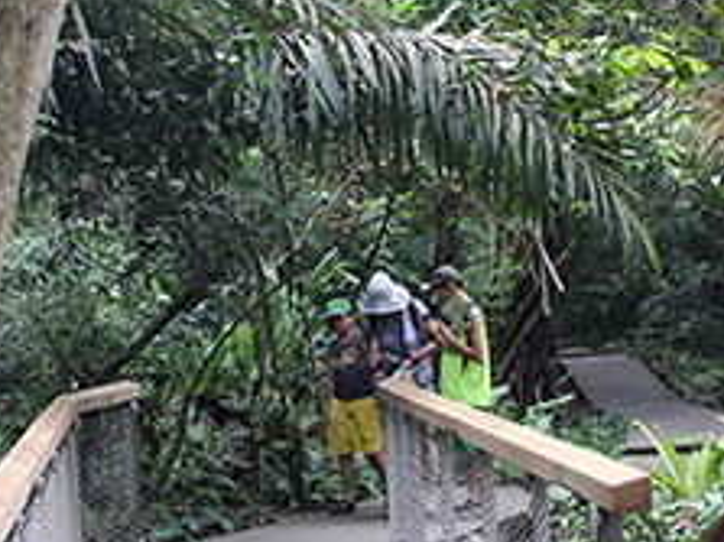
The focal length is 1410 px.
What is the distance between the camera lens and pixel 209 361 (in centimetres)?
1030

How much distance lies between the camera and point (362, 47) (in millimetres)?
7564

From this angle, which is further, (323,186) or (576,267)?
(576,267)

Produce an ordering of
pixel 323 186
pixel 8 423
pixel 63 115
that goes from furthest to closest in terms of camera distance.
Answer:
pixel 323 186 > pixel 8 423 > pixel 63 115

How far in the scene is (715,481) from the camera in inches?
287

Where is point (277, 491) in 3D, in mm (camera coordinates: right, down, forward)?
(-672, 1770, 11262)

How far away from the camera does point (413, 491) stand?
6.20m

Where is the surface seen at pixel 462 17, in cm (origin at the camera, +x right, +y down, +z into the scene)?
(74, -184, 1021)

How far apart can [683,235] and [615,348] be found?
183 cm

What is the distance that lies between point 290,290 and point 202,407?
141 centimetres

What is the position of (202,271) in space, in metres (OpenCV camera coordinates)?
(-1.08, 0.00, 9.61)

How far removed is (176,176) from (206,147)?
1.86 ft

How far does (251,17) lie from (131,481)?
2932 millimetres

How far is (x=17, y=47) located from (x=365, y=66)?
369cm

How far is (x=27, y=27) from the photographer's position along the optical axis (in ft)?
13.1

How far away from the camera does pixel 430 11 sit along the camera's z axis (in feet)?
34.6

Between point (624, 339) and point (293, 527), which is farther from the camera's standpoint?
point (624, 339)

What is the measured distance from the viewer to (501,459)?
4.28 metres

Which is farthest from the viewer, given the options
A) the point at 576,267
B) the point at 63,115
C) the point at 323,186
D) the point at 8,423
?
the point at 576,267

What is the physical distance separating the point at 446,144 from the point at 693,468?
7.20 ft

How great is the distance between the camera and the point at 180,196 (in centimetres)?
892

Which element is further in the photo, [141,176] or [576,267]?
[576,267]

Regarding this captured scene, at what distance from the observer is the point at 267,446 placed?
1143 centimetres
